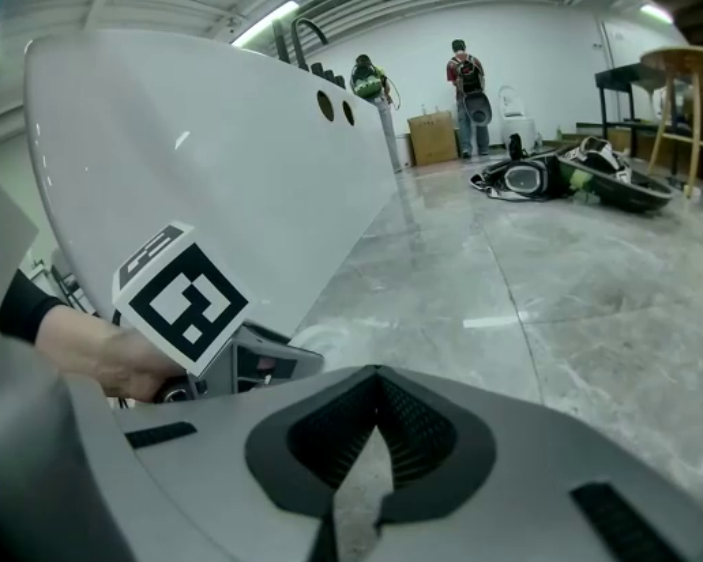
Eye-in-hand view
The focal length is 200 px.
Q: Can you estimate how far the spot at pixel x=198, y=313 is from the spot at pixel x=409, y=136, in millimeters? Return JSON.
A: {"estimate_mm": 2821}
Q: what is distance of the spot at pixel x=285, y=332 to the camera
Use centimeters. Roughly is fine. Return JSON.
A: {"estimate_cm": 38}
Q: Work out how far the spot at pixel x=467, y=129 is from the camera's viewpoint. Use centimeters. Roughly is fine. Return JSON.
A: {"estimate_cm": 174}
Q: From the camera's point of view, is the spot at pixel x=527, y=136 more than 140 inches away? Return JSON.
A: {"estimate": false}
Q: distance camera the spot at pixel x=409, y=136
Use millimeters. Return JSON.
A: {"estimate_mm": 2133}
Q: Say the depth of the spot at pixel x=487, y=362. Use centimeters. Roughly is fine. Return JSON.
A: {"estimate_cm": 22}
